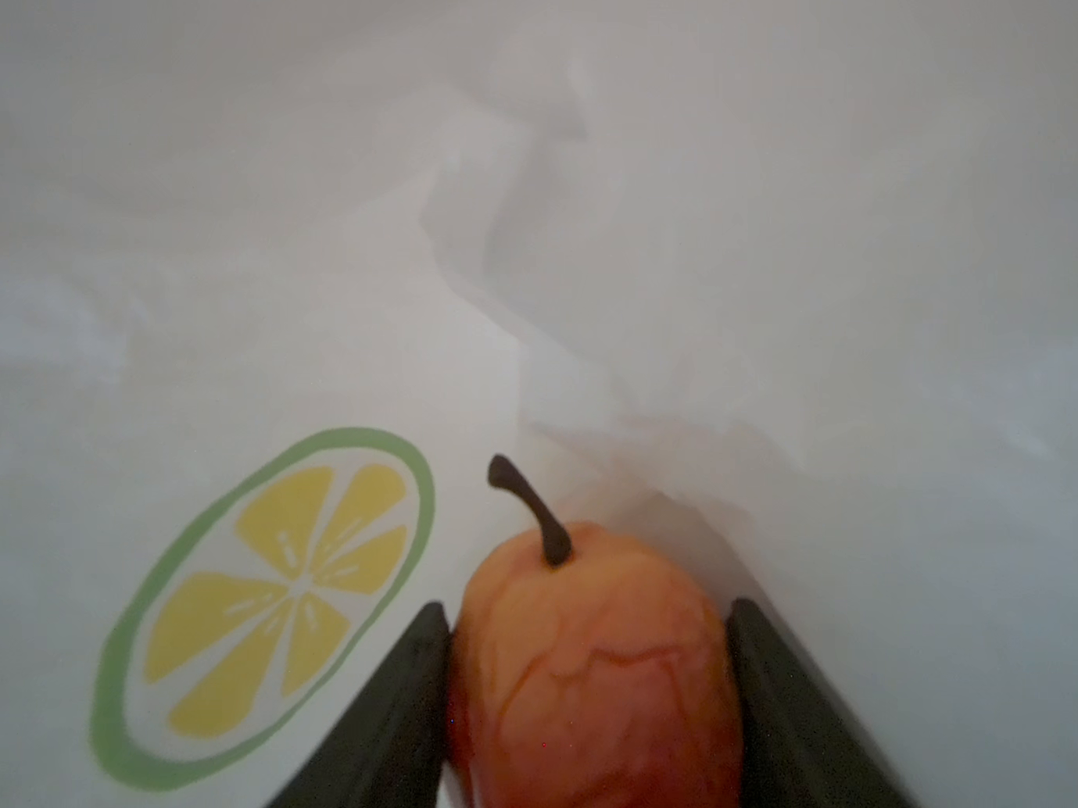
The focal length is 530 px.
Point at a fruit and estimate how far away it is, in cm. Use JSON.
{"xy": [590, 682], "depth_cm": 7.3}
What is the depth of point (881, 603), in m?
0.086
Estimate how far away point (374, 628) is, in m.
0.156
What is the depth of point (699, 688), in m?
0.075
